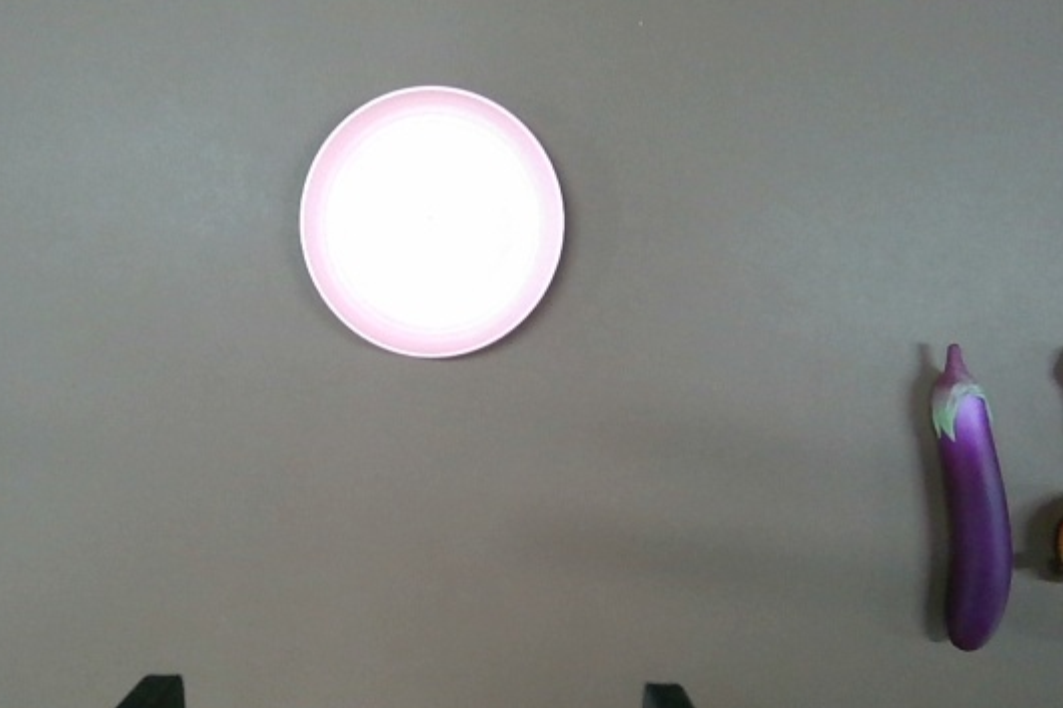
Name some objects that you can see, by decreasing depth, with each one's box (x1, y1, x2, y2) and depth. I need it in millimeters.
purple eggplant: [931, 344, 1013, 650], 601 mm
pink plate: [300, 86, 565, 358], 596 mm

